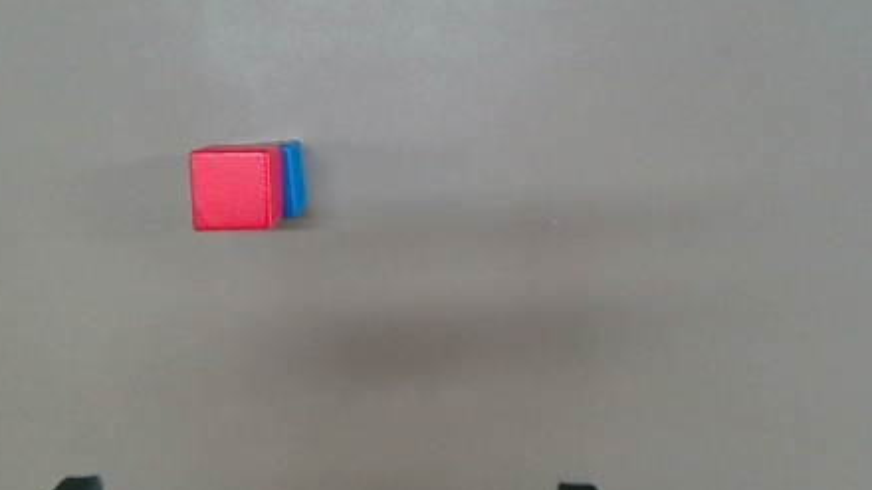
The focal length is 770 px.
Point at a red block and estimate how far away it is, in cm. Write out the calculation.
Position in the image: (234, 181)
Edges: (191, 187), (282, 187)
Size in pixels = 282 - 191 = 91 px
Real size ≈ 5.5 cm
Depth = focal length · real size / size in pixels = 770 · 5.5 / 91 = 46.5 cm
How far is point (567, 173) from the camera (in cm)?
55.7
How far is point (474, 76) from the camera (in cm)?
54.6
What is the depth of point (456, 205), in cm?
56.2
